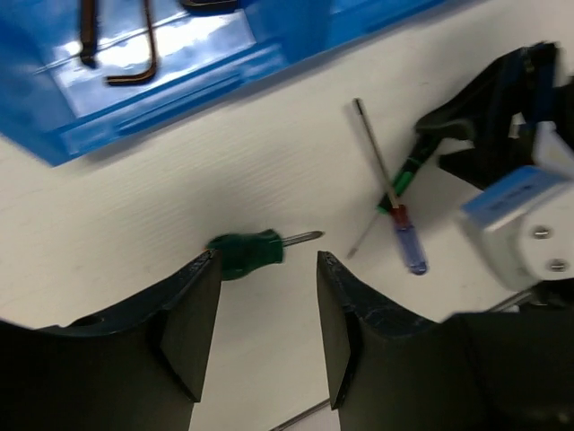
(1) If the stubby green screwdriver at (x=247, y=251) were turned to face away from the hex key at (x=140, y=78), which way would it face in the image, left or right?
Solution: right
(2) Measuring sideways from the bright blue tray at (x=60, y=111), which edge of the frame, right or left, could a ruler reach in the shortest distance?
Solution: left
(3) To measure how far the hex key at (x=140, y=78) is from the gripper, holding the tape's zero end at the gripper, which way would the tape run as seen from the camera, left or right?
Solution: left
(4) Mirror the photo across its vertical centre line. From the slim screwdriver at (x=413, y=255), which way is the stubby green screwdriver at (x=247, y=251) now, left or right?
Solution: right
